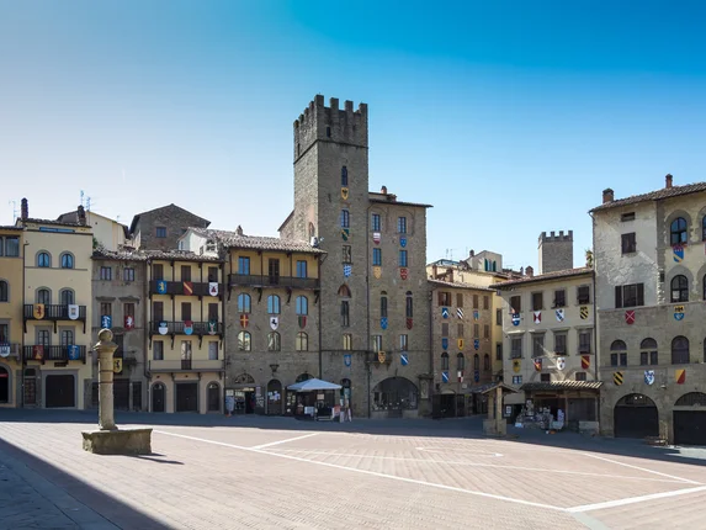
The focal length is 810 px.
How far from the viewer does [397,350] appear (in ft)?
214

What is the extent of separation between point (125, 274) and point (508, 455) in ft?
104

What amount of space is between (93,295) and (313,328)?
16617mm

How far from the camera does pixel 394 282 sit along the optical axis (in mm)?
65832

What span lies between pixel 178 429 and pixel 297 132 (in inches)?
1468

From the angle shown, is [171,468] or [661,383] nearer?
[171,468]

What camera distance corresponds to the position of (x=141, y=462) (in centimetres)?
2209

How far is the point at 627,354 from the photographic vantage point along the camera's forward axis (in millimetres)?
49560

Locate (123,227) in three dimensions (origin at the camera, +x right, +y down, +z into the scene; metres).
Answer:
(-20.85, -3.42, 73.20)

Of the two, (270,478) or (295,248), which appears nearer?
(270,478)

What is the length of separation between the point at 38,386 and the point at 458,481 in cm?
3610

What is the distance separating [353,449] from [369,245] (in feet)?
109

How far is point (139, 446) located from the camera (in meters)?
24.5

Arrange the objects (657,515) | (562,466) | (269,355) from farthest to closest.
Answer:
(269,355) > (562,466) > (657,515)

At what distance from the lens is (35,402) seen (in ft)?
167

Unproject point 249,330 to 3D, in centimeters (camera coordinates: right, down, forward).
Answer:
(-758, 483, 5899)

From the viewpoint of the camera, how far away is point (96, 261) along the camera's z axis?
54.2m

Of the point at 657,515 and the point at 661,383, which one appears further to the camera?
the point at 661,383

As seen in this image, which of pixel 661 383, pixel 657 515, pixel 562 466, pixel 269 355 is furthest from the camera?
pixel 269 355

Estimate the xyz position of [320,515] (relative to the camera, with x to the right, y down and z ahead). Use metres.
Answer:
(-0.64, 4.99, 16.04)

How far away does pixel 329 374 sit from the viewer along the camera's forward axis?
61897mm

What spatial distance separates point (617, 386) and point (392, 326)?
20498mm

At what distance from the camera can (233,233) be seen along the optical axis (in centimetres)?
6476
